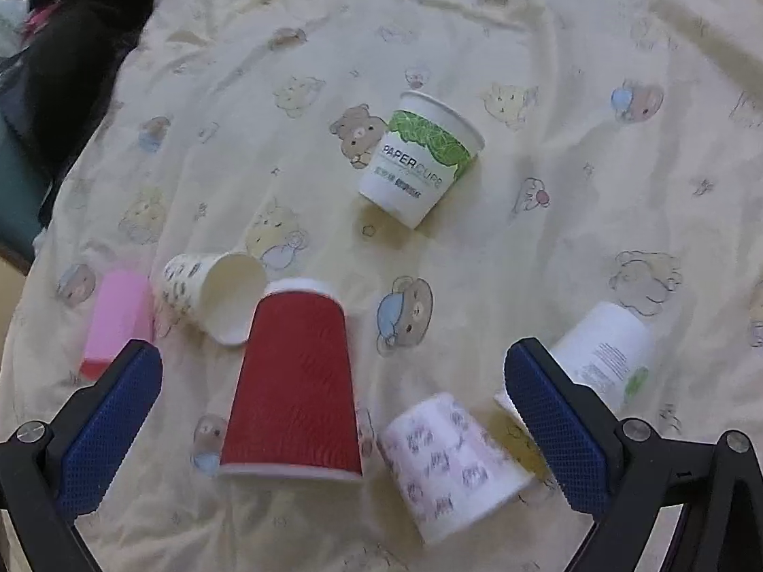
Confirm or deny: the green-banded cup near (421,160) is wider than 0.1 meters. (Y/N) N
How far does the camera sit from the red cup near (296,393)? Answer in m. 0.214 meters
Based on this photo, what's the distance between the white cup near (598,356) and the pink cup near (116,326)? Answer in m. 0.338 meters
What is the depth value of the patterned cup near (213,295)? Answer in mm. 280 millimeters
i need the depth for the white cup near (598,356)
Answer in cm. 16.9 centimeters
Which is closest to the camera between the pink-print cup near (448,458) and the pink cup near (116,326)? the pink-print cup
